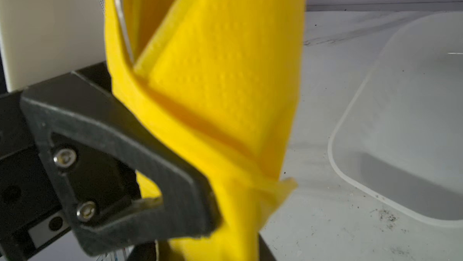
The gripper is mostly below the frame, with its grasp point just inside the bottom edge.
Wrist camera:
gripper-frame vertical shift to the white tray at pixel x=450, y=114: 7.6 centimetres down
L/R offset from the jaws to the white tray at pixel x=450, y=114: 32.4 centimetres to the right
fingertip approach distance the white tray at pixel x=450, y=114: 21.7 centimetres
